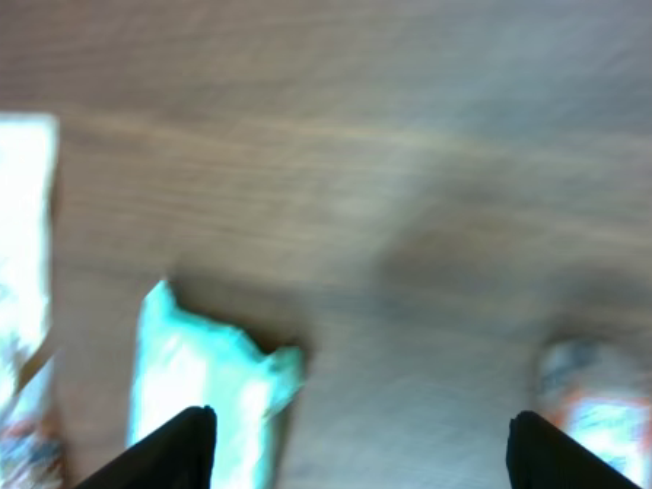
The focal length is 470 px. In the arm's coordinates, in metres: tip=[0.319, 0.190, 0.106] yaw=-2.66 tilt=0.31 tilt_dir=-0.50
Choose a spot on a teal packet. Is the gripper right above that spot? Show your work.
Teal packet: at (202, 364)
Where the gripper would land: (413, 297)
Error right in the picture ≈ -0.085 m
Error up in the picture ≈ -0.027 m
Picture right, in the arm's axes = (cos(yaw), sin(yaw)) = (cos(-2.66), sin(-2.66)) = (-0.886, -0.463)
Picture up, in the arm's axes = (-sin(yaw), cos(yaw)) = (0.463, -0.886)
Move = error right × picture right + error up × picture up = -0.085 × (-0.886, -0.463) + (-0.027) × (0.463, -0.886) = (0.063, 0.063) m
Goal = tip + move = (0.319, 0.190) + (0.063, 0.063) = (0.382, 0.253) m
Length of the move = √(0.063² + 0.063²) = 0.089 m
Lined up (within 0.02 m)? 0.089 ≥ 0.02, so no
